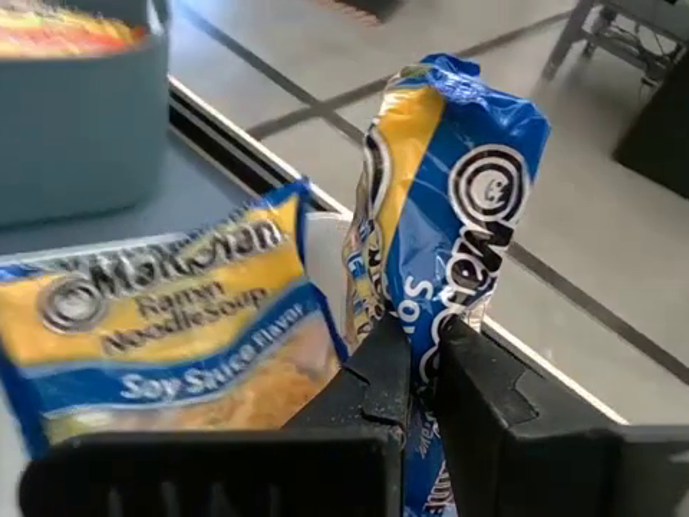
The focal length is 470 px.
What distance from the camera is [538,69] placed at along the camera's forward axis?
99.55 inches

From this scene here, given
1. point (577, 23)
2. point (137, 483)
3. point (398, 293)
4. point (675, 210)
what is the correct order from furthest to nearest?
point (577, 23)
point (675, 210)
point (398, 293)
point (137, 483)

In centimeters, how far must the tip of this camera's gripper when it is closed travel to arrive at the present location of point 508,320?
139.6

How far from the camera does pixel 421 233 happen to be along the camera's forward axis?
0.095m

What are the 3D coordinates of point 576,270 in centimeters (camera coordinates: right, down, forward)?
(82.5, 4.3, 159.4)

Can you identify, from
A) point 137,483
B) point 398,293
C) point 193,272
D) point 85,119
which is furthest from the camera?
point 85,119

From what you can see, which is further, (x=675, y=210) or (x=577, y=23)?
(x=577, y=23)

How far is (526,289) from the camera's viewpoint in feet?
4.926

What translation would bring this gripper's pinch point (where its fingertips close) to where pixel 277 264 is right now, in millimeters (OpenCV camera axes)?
(-48, -15, 93)

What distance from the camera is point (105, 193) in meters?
0.300

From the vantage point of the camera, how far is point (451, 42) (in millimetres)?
2493

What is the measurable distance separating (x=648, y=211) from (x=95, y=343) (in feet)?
7.283

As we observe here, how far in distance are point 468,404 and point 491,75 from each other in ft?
8.589

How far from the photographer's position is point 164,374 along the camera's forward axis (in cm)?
19.2

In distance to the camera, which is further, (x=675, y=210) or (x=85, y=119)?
(x=675, y=210)

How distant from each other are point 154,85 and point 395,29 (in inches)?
98.36

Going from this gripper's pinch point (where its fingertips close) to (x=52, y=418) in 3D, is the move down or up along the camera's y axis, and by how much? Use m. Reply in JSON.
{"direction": "down", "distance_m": 0.040}

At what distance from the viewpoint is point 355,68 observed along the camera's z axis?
212.1cm

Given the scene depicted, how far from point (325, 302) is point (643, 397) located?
4.791 ft

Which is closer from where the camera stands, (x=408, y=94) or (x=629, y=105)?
(x=408, y=94)

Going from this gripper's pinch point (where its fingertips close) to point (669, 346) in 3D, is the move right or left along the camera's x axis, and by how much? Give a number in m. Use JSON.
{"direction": "right", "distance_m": 1.046}

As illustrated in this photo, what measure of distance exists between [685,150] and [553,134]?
1.833 ft

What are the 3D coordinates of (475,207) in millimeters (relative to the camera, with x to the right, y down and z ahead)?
(27, -10, 93)

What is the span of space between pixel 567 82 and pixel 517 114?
9.420 feet

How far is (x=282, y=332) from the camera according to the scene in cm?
20.7

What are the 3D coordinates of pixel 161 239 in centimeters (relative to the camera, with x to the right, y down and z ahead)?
(-7.8, -0.8, 20.7)

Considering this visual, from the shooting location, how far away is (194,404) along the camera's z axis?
0.197 metres
